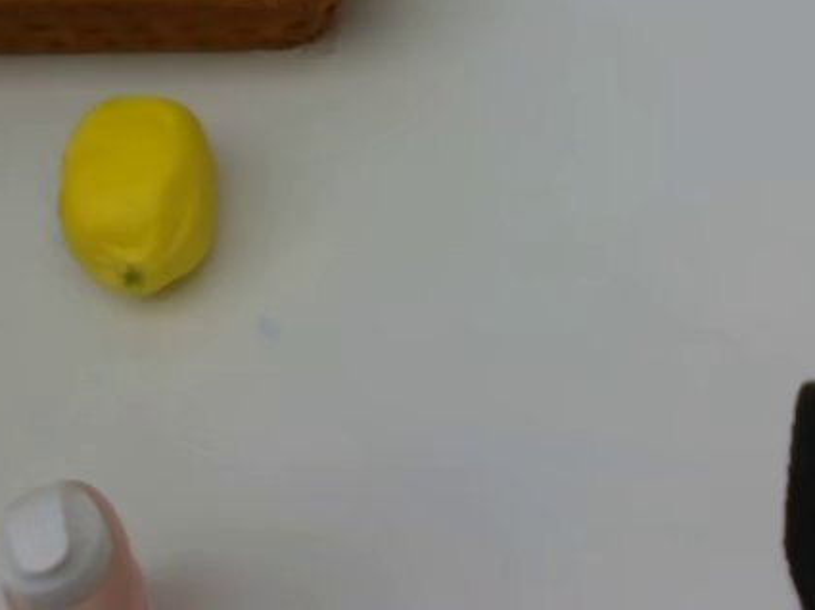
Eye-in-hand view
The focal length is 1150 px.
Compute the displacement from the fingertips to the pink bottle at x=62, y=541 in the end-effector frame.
left 2.7in; down 4.5in; forward 4.7in

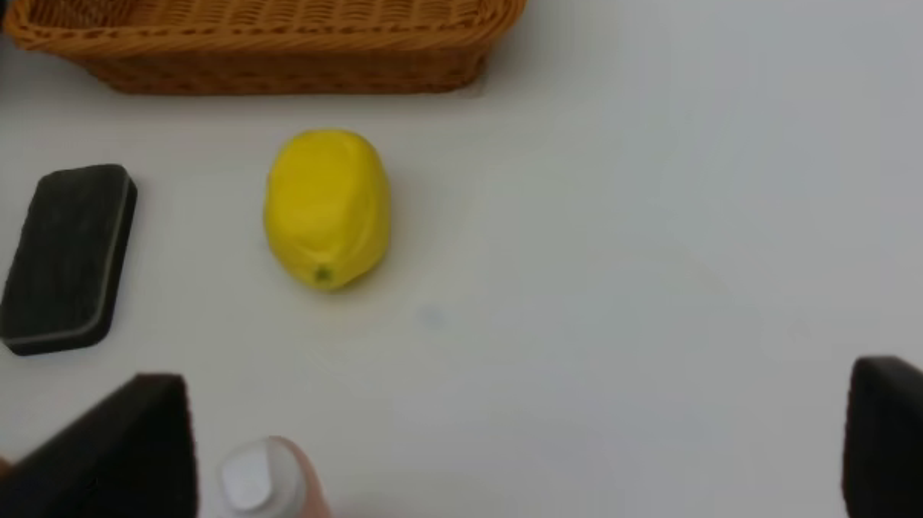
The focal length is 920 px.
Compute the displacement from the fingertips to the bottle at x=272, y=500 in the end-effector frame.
left 2.7in; down 4.7in; forward 4.7in

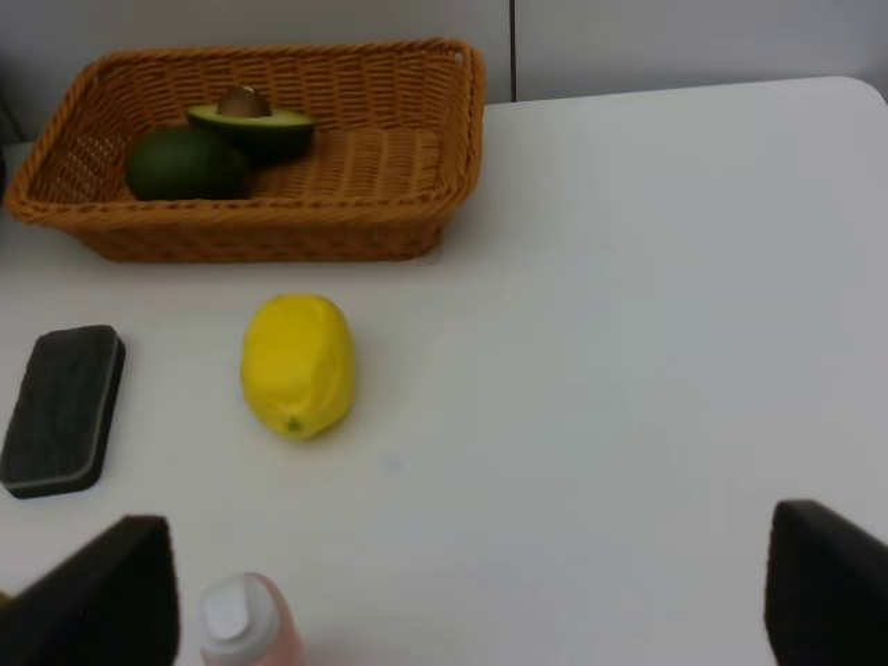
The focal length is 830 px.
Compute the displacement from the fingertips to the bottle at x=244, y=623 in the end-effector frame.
left 2.7in; down 4.6in; forward 4.7in

